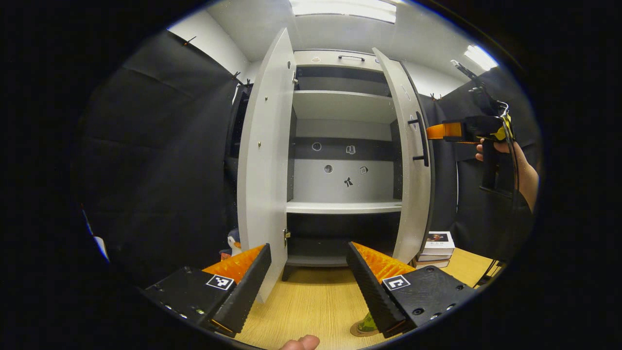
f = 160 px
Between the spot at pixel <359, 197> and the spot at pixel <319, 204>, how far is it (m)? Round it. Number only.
0.24
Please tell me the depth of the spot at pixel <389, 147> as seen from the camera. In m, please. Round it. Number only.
0.66
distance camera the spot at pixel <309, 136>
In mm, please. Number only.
676
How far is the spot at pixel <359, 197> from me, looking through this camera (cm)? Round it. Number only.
68
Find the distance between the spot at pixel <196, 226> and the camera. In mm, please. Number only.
592
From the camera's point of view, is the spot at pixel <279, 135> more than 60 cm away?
nope
